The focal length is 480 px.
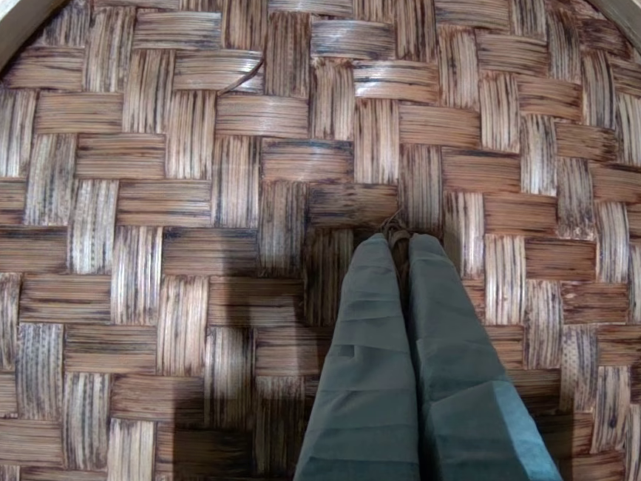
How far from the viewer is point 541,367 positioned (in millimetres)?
125

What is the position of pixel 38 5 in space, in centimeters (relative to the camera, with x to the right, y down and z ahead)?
(-7.0, -5.9, 12.7)

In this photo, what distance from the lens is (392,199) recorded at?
4.97 inches

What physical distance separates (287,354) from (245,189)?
1.71 inches

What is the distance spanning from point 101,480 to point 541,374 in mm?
116

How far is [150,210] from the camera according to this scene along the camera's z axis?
4.92 inches

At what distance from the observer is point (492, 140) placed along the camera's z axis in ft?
0.43

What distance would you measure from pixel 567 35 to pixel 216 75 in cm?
10.2

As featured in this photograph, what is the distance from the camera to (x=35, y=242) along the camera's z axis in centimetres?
12.5

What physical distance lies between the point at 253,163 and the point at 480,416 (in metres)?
0.08

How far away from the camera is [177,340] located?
0.400 feet

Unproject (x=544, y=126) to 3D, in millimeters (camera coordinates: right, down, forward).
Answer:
(64, -32, 132)

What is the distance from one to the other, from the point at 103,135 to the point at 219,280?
47 millimetres

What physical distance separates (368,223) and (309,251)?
0.056 feet

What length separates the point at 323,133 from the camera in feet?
0.42

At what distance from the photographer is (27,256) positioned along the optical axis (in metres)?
0.12

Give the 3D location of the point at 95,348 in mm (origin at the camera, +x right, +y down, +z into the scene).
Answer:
(-56, 27, 123)

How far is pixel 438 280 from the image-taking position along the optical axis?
10.5 centimetres
